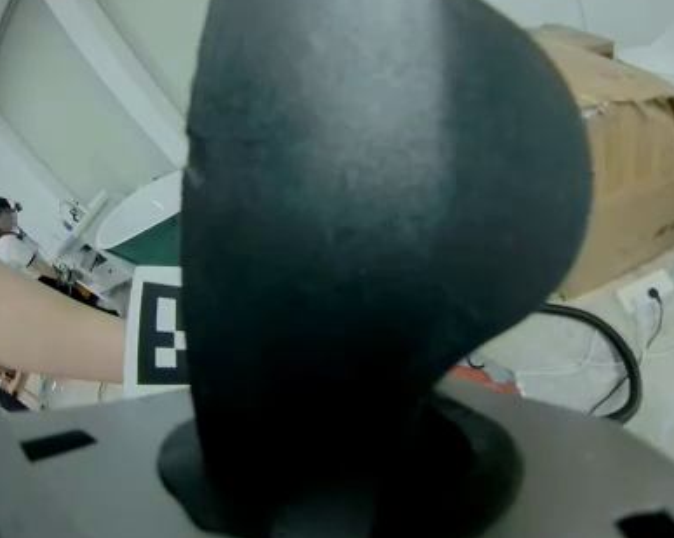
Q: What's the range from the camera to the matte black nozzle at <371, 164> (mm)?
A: It's roughly 47 millimetres from the lens.
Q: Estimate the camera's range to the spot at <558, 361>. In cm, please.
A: 63.8 centimetres from the camera.
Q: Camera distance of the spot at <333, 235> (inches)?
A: The depth is 2.0 inches.
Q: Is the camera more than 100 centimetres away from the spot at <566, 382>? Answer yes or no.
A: no
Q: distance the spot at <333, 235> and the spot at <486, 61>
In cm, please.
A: The distance is about 5.0 centimetres.
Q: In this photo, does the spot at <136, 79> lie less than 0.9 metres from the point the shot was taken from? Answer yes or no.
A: no
